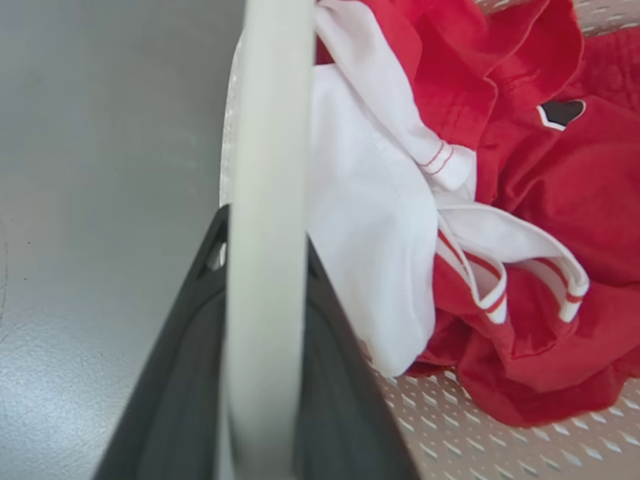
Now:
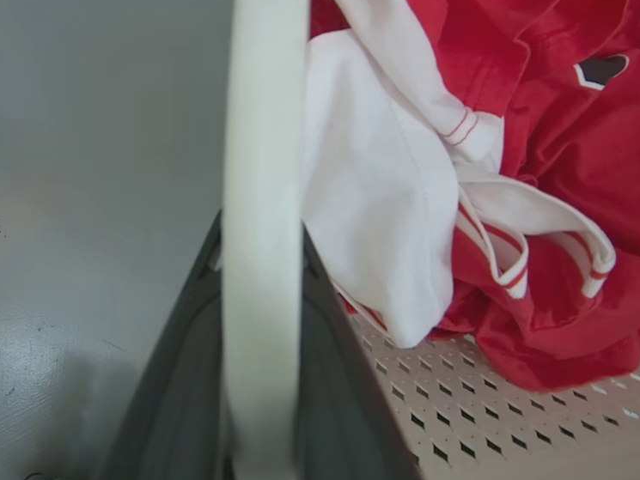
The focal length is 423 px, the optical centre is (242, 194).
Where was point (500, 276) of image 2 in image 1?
moved
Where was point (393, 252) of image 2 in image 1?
moved
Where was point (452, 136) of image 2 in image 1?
moved
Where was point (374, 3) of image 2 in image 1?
moved
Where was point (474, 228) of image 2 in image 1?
moved
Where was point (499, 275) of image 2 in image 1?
moved
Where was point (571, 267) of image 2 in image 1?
moved
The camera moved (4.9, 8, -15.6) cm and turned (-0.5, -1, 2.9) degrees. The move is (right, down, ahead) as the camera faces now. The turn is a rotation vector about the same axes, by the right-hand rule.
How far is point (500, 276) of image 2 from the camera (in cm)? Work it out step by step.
Match in image 1: it moved, so can't triangulate
Estimated depth: about 15.5 cm
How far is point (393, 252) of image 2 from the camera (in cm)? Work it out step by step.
Match in image 1: it moved, so can't triangulate
Estimated depth: about 15.6 cm
